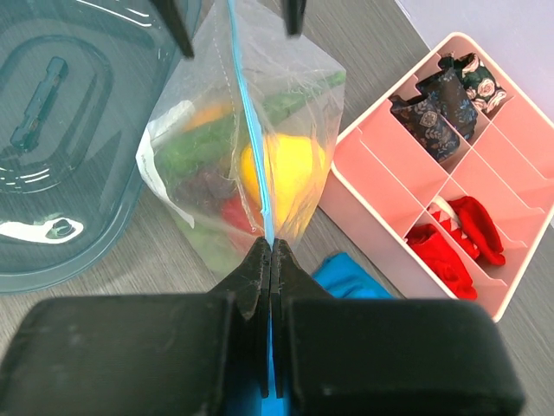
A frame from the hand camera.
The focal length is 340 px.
distance camera to point (x=383, y=228)	31.8 cm
straight-line distance point (x=383, y=228) to point (x=326, y=43)	29.6 cm
nearer the camera, point (x=46, y=260) or point (x=352, y=74)	point (x=46, y=260)
